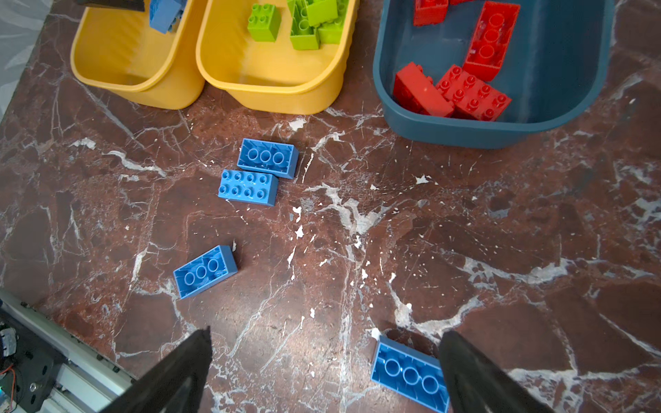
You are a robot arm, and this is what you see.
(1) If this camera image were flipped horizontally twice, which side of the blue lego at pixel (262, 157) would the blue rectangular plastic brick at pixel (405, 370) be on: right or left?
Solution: right
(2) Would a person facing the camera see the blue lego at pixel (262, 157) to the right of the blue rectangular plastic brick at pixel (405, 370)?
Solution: yes
